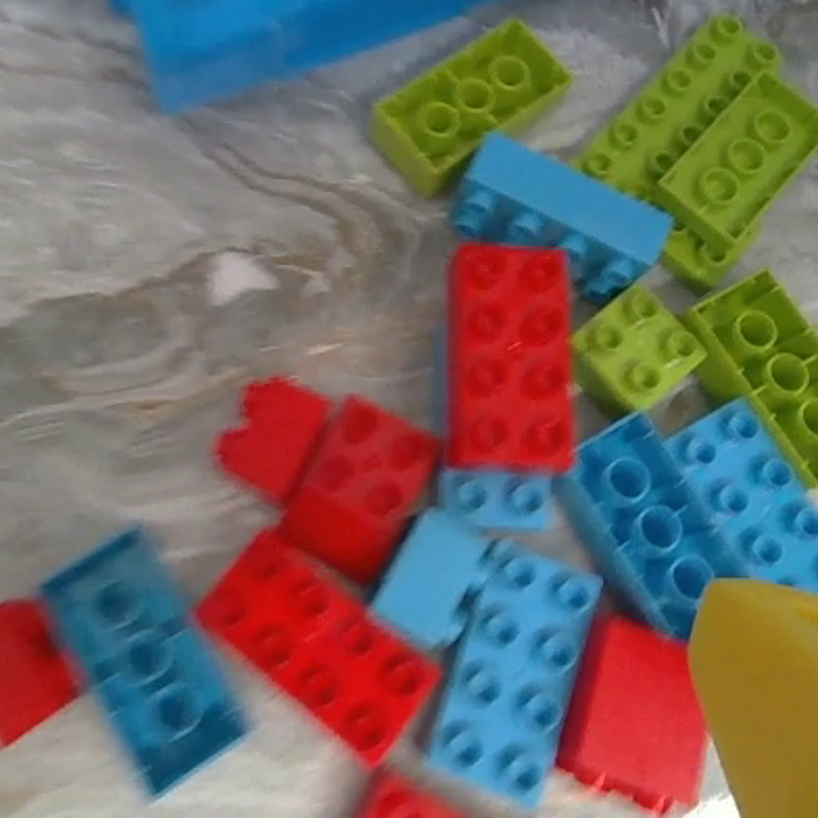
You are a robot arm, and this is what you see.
What's the forward offset of the red neighbour at [510, 364] from the fingertips along the tool axis? Tell me briefly. About 0.132 meters, forward only.
To grab the red neighbour at [510, 364], do I steer left or right? Tell me briefly. Right.
